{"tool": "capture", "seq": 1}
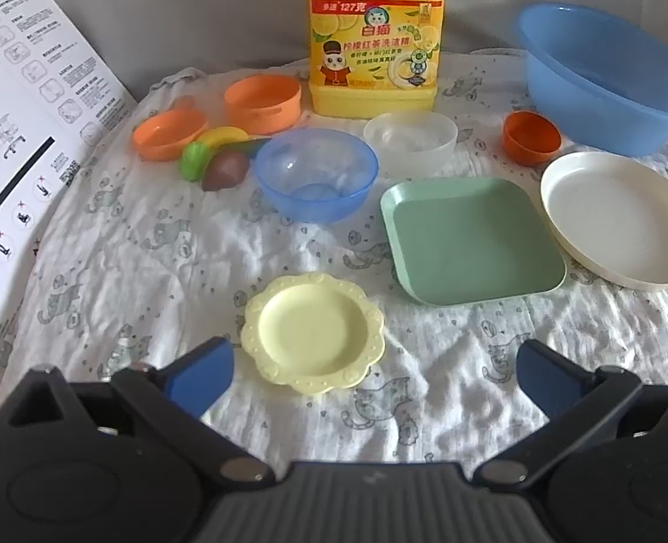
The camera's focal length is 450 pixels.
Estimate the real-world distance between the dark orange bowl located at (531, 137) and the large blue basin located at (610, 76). 25.7 cm
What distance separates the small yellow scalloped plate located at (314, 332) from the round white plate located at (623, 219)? 32.1 cm
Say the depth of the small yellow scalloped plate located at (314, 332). 31.3 cm
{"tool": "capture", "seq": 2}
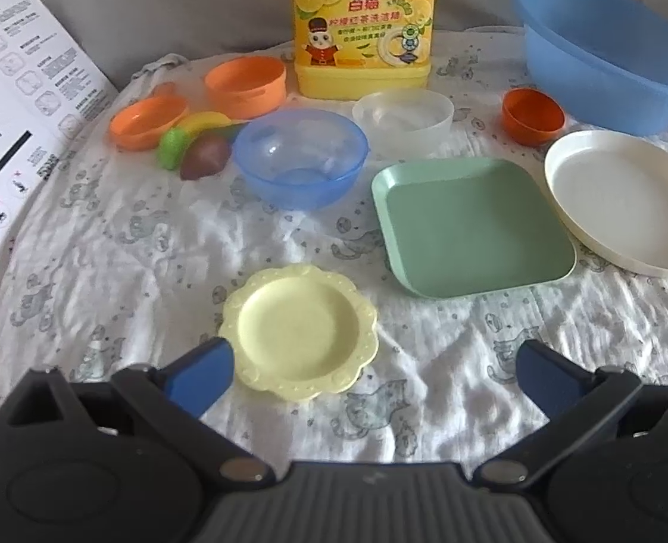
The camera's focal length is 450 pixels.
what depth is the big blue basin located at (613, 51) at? 48.3 cm
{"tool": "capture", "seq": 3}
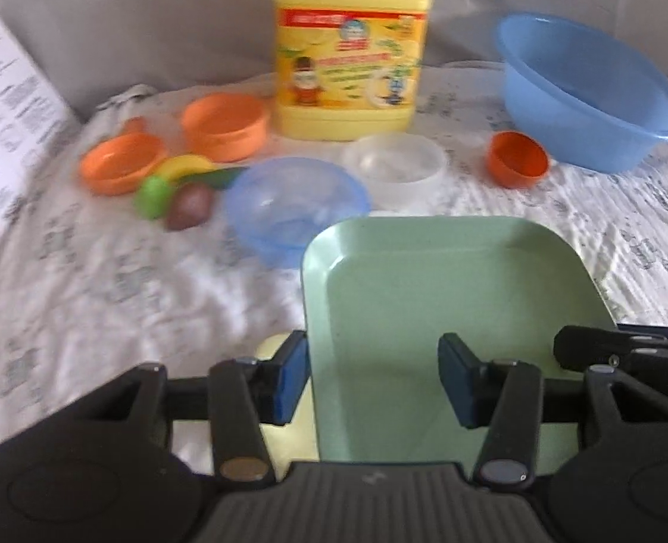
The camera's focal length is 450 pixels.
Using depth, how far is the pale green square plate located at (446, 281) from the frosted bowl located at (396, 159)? 26.4 cm
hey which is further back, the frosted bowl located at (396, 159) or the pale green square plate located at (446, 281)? the frosted bowl
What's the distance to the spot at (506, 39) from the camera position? 46.3 cm
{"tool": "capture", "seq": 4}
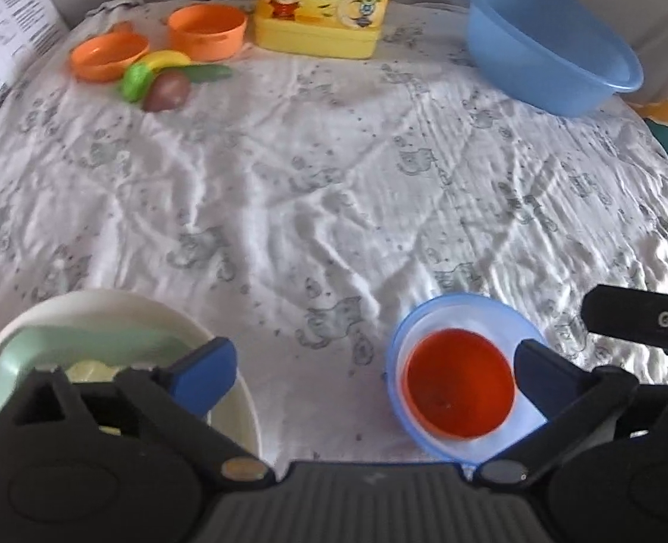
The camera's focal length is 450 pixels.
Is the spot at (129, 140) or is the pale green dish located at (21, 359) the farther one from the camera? the spot at (129, 140)
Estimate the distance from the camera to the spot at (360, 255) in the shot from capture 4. 31.6 cm
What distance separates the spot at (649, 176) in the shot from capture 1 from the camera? 39.3 cm
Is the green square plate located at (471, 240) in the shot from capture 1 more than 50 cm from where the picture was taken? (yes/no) no
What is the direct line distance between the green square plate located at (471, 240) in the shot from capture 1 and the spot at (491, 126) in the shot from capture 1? 18.7 cm
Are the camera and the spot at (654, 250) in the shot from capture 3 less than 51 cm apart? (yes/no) yes
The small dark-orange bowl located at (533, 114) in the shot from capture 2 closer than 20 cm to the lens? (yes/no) no
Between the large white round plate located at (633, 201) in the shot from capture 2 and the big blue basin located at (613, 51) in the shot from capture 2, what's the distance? 31.2 cm
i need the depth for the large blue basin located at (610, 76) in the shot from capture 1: 52.3 cm
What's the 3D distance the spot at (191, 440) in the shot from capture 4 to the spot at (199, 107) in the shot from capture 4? 38.0 cm
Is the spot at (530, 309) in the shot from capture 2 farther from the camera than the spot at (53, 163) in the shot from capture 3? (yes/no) no
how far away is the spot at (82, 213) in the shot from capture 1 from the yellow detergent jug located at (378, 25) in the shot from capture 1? 37.5 cm
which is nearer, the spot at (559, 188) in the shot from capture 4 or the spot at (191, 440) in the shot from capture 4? the spot at (191, 440) in the shot from capture 4
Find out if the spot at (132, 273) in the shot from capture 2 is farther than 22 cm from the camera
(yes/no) yes
